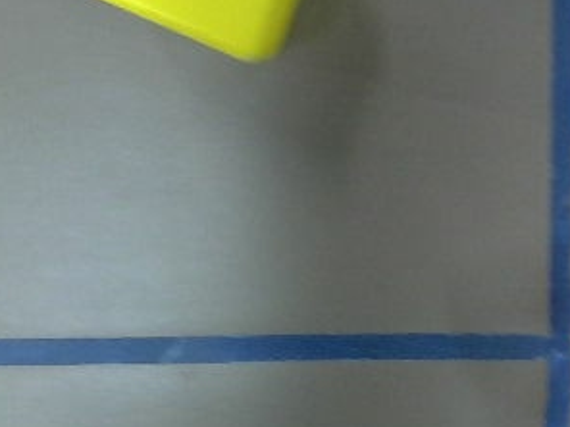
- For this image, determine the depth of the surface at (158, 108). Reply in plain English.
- Close to 12.8 inches.
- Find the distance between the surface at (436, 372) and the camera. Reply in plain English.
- 13.1 inches, roughly.
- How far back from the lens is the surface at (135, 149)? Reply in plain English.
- I'd say 12.9 inches.
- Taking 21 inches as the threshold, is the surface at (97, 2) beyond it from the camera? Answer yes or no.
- No
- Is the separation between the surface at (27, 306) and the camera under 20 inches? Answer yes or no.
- Yes
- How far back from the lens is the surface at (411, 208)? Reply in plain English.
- Depth: 12.6 inches.
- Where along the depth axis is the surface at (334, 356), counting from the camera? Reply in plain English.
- Looks like 13.3 inches.
